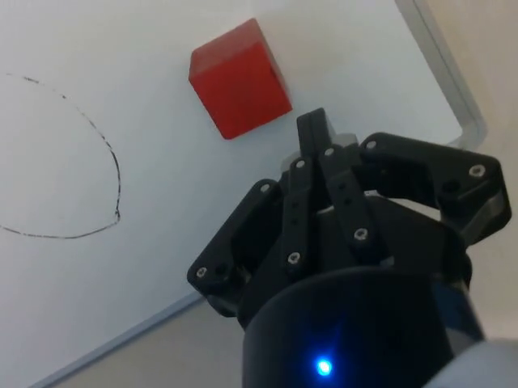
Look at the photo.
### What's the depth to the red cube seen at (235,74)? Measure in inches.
It's about 11.5 in away.

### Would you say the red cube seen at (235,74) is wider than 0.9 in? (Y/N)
Y

